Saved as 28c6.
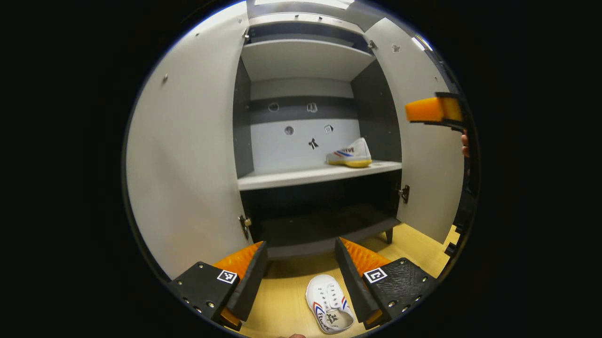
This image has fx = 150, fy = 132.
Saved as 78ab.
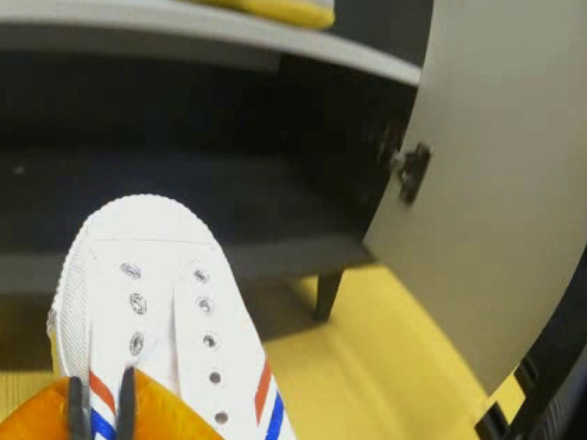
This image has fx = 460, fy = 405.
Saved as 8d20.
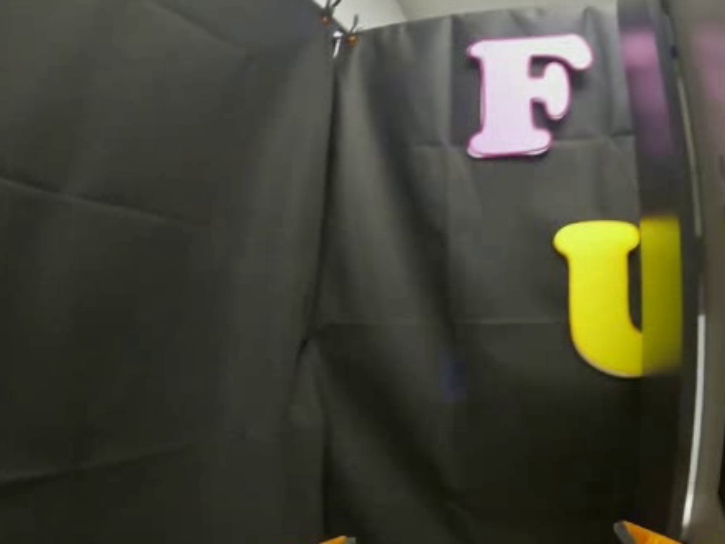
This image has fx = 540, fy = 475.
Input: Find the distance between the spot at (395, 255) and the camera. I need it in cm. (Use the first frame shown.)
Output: 32.8 cm
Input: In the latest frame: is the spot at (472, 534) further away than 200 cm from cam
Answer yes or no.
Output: no
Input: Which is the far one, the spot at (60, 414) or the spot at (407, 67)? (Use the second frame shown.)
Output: the spot at (407, 67)
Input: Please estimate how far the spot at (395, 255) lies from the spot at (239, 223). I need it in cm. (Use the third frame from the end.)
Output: 46.1 cm
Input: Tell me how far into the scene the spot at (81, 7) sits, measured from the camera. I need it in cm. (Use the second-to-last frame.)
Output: 17.0 cm
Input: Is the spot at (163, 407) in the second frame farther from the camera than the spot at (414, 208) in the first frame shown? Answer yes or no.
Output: no
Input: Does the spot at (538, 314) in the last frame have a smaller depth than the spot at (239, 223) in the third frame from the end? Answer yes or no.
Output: no
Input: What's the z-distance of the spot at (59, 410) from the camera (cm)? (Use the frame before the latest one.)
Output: 9.2 cm
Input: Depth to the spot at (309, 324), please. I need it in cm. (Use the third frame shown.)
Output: 132.5 cm
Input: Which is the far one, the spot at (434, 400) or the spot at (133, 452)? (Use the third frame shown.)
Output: the spot at (434, 400)
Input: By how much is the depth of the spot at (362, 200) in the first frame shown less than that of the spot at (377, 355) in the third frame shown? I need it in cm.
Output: 66.4 cm
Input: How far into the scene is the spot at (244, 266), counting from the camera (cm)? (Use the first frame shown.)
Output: 9.2 cm
